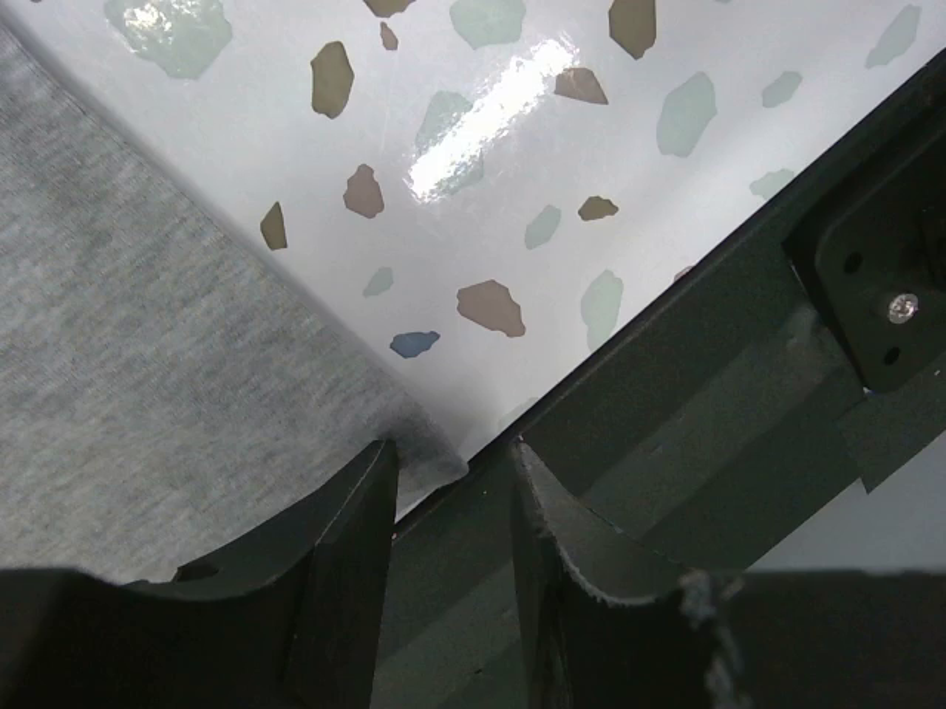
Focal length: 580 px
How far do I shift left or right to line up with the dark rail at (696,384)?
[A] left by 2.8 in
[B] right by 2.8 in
[B]
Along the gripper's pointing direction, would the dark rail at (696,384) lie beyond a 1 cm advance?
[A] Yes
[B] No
[A]
